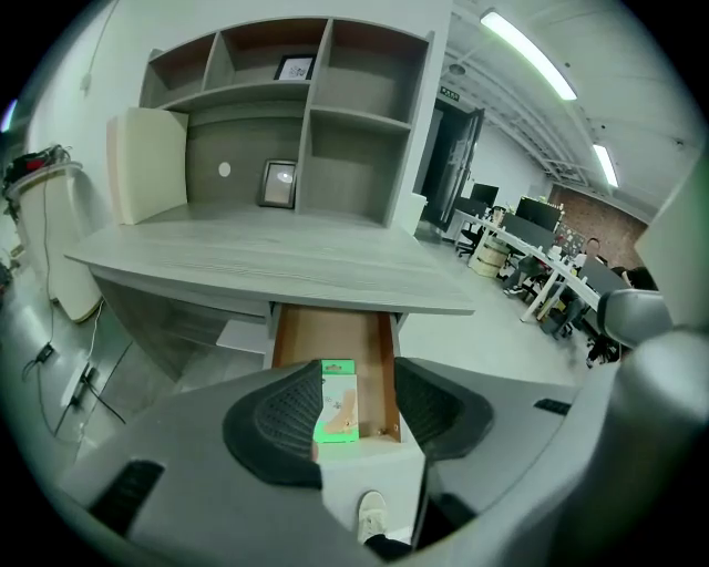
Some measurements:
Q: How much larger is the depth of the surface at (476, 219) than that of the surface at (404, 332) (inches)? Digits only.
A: 43.3
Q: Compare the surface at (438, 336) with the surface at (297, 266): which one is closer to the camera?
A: surface at (297, 266)
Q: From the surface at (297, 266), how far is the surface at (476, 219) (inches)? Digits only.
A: 115.5
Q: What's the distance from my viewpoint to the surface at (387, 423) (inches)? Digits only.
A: 8.7
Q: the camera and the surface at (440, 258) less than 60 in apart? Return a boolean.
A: False
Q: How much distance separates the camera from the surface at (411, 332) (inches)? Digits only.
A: 42.4
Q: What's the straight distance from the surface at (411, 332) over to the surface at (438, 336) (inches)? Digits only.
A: 8.2
